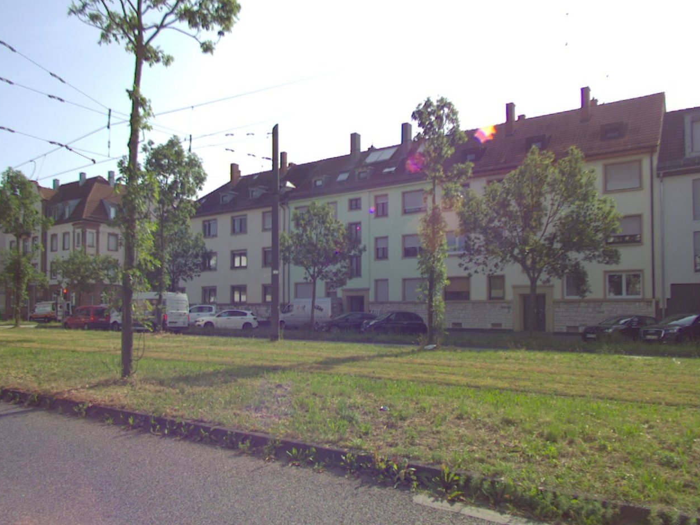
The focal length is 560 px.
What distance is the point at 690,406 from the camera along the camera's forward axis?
7567 millimetres

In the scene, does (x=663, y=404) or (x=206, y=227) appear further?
(x=206, y=227)

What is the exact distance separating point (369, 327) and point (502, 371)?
18.6 meters

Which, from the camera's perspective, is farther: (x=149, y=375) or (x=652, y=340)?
(x=652, y=340)

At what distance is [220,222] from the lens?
51717mm

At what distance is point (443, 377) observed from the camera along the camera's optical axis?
1028cm

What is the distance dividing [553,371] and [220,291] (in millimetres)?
42477

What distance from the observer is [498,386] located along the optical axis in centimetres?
912

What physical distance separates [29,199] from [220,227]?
21.1 metres

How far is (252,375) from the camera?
998cm

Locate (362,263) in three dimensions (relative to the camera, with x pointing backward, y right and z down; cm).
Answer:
(-4310, 90, 9)

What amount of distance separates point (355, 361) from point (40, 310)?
6004 centimetres

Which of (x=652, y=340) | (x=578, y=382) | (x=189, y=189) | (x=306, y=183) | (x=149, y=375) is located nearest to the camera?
(x=149, y=375)

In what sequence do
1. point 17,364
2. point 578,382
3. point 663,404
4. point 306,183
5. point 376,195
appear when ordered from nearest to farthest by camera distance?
1. point 663,404
2. point 578,382
3. point 17,364
4. point 376,195
5. point 306,183

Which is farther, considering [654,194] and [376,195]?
[376,195]

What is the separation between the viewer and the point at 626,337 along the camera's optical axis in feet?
76.8

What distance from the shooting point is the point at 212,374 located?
34.1 feet

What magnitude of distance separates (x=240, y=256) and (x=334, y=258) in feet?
61.5

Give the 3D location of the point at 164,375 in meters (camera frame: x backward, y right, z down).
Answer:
(-10.24, -3.53, 2.08)

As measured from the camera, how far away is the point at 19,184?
31.8m

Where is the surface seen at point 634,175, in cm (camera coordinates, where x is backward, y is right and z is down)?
(-3456, 1625, -483)

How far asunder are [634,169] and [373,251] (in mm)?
17399

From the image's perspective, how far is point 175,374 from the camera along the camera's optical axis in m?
10.2
